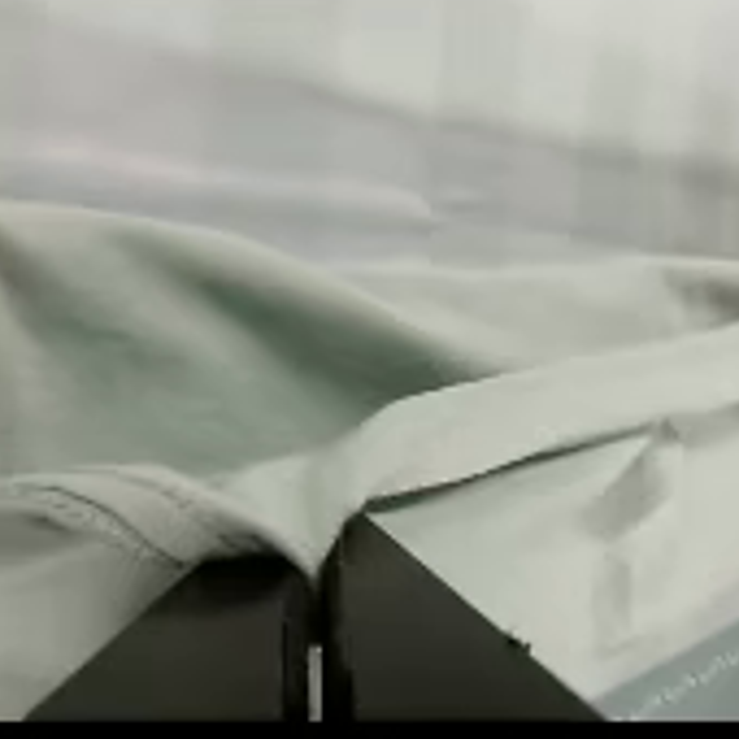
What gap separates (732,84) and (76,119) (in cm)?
30.2

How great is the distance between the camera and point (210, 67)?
22.2cm

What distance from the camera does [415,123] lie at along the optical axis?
0.27m

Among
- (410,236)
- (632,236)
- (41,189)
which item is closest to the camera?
(41,189)

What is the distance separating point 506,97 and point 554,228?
0.05 meters

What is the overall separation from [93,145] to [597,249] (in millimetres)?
203

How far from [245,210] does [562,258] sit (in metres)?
0.14

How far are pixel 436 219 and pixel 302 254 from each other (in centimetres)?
5.3

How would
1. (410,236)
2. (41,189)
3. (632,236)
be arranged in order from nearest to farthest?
(41,189)
(410,236)
(632,236)

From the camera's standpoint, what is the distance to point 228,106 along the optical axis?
22.6 cm

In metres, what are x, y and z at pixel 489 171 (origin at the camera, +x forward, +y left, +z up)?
(0.302, -0.034, 0.057)

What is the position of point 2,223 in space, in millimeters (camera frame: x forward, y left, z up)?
(185, 66, 26)

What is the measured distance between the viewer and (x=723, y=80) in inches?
16.16

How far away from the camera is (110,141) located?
0.20m

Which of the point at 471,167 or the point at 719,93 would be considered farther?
the point at 719,93

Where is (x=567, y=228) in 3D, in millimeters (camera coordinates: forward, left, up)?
(340, -64, 46)

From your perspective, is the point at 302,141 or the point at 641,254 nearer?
the point at 302,141

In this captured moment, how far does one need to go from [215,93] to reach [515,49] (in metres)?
0.11

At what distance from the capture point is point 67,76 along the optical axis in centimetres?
19.6

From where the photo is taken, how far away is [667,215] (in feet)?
1.28

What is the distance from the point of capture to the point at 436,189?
285mm

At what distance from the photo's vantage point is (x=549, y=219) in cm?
33.2

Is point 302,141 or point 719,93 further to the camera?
point 719,93
